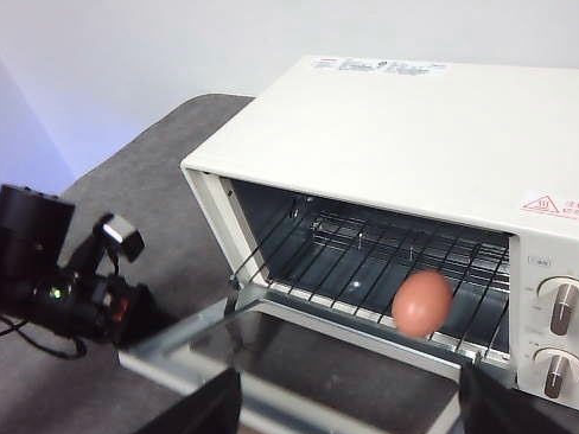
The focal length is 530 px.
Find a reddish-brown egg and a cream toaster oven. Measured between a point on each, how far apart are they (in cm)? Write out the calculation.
Reddish-brown egg: pixel (421, 302), depth ≈ 42.8 cm
Cream toaster oven: pixel (434, 127), depth ≈ 42.4 cm
Difference in the image plane ≈ 14.0 cm
Depth difference = 42.8 - 42.4 = 0.4 cm
Total distance = √(difference in the image plane² + depth difference²) = √(14.0² + 0.4²) = 14.0 cm
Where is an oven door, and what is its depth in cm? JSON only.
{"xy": [317, 387], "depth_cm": 50.9}
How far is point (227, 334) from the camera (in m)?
0.575
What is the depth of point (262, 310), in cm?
57.9
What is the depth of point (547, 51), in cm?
67.5
